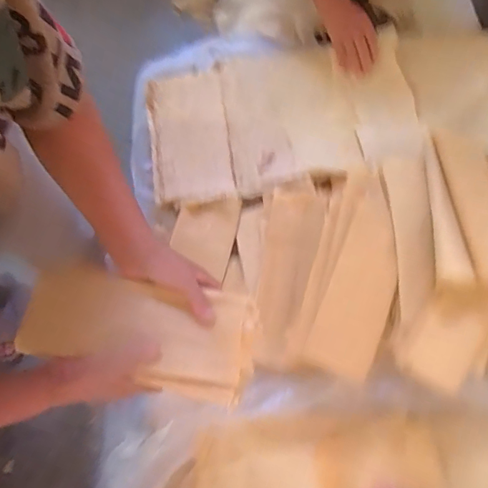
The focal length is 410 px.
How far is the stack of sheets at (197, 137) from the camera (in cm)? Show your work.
Endpoints: (178, 76), (197, 203)
True size ≈ 25.4 cm
Size in pixels = √((197 - 178)² + (203 - 76)²) = 128 px
Distance = focal length · true size / size in pixels = 410 · 25.4 / 128 = 81.4 cm
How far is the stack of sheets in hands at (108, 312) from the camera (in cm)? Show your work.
Endpoints: (26, 309), (252, 355)
True size ≈ 27.6 cm
Size in pixels = √((252 - 26)² + (355 - 309)²) = 231 px
Distance = focal length · true size / size in pixels = 410 · 27.6 / 231 = 49.0 cm
